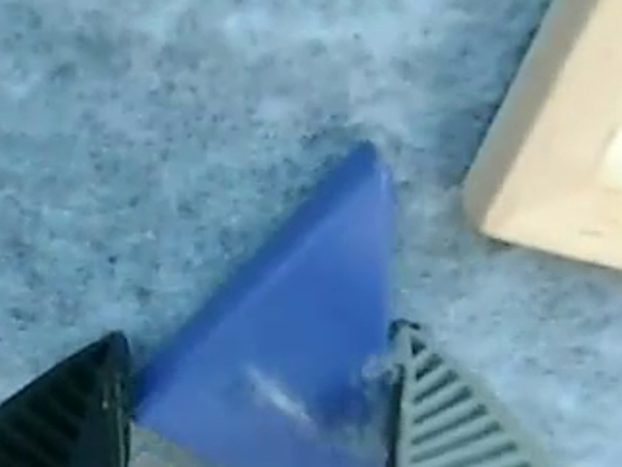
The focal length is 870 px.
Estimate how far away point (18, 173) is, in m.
0.10
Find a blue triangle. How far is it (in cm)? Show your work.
Location: (256, 385)
Endpoints: (174, 334), (385, 343)
Apparent span = √((385 - 174)² + (343 - 334)²) = 211 px
Real span ≈ 2.7 cm
Distance from the camera = focal length · real span / apparent span = 870 · 2.7 / 211 = 11.1 cm
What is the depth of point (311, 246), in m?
0.10
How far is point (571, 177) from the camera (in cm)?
9.7
